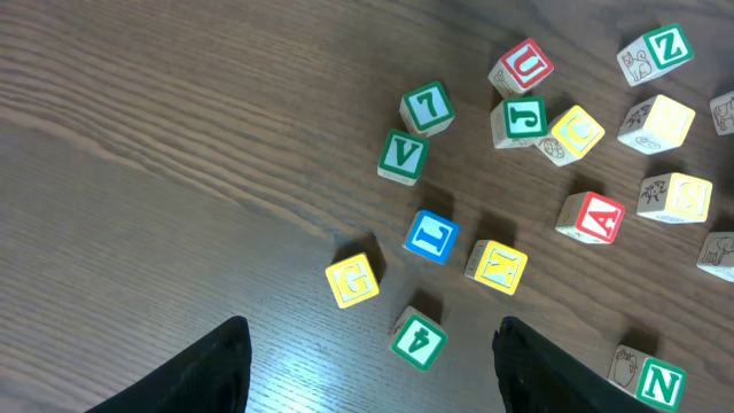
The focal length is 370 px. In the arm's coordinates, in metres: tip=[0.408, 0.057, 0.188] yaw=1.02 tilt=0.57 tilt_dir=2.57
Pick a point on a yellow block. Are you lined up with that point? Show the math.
Yellow block: pixel (352, 281)
Going straight down, the gripper lands at: (363, 282)
Gap right in the picture ≈ -0.007 m
Gap up in the picture ≈ 0.000 m
Picture right, in the arm's axes = (cos(yaw), sin(yaw)) = (cos(1.02), sin(1.02)) = (0.523, 0.852)
Picture up, in the arm's axes = (-sin(yaw), cos(yaw)) = (-0.852, 0.523)
Move = gap right · picture right + gap up · picture up = -0.007 · (0.523, 0.852) + 0.000 · (-0.852, 0.523) = (-0.004, -0.006) m
Target = tip + move = (0.408, 0.057) + (-0.004, -0.006) = (0.404, 0.051) m
Distance to move = √((-0.004)² + (-0.006)²) = 0.007 m
Lined up (within 0.02 m)? 0.007 < 0.02, so yes
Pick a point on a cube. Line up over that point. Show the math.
Cube: pixel (658, 52)
Going straight down, the gripper lands at: (363, 282)
Gap right in the picture ≈ 0.216 m
Gap up in the picture ≈ 0.169 m
Picture right, in the arm's axes = (cos(yaw), sin(yaw)) = (cos(1.02), sin(1.02)) = (0.523, 0.852)
Picture up, in the arm's axes = (-sin(yaw), cos(yaw)) = (-0.852, 0.523)
Move = gap right · picture right + gap up · picture up = 0.216 · (0.523, 0.852) + 0.169 · (-0.852, 0.523) = (-0.031, 0.272) m
Target = tip + move = (0.408, 0.057) + (-0.031, 0.272) = (0.377, 0.329) m
Distance to move = √((-0.031)² + 0.272²) = 0.274 m
Lined up before moving (within 0.02 m)? 0.274 ≥ 0.02, so no
